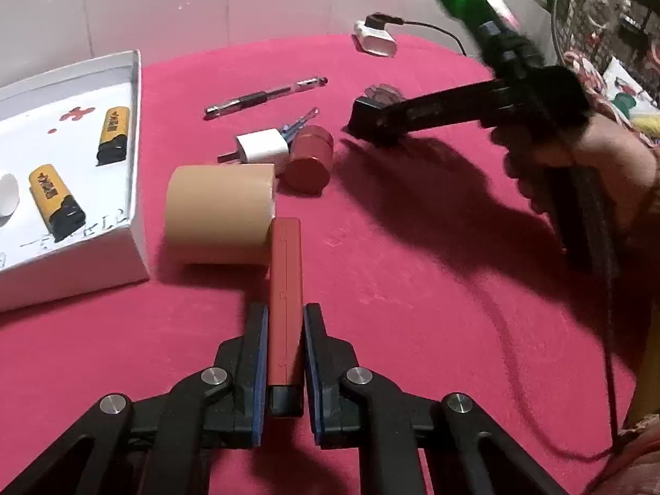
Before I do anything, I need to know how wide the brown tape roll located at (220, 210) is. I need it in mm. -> 49
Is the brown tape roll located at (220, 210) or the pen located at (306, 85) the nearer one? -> brown tape roll
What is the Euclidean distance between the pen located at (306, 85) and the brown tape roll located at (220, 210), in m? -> 0.238
